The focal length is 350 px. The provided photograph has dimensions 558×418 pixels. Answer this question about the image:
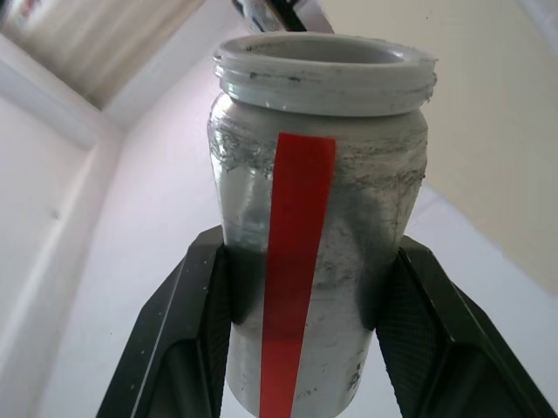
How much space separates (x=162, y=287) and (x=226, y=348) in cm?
2.5

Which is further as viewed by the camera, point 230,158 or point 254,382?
point 254,382

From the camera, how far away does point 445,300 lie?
0.064 metres

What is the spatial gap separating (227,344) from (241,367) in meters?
0.017

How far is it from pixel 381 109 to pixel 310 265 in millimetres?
31

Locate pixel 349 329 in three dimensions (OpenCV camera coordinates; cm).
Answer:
(1.6, 2.8, 7.9)

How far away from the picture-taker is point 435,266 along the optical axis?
72 mm

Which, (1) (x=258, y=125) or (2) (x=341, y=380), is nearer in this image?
(1) (x=258, y=125)

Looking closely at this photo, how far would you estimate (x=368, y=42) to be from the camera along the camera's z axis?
7.7 centimetres

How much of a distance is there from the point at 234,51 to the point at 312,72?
0.053ft

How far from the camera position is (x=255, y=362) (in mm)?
88

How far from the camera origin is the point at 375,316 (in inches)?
3.27

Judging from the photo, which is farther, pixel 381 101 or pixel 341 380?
pixel 341 380

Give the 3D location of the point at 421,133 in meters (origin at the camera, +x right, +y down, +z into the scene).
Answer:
(0.027, -0.014, 0.065)

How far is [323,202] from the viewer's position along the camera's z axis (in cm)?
6.0

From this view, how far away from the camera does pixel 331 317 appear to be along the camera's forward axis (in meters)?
0.075

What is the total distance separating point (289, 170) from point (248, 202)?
11 mm

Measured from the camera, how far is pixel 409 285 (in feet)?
0.232

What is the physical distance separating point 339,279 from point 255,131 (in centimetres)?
3.4

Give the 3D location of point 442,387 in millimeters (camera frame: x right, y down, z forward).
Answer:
(30, 33, 62)

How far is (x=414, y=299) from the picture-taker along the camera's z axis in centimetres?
6.8
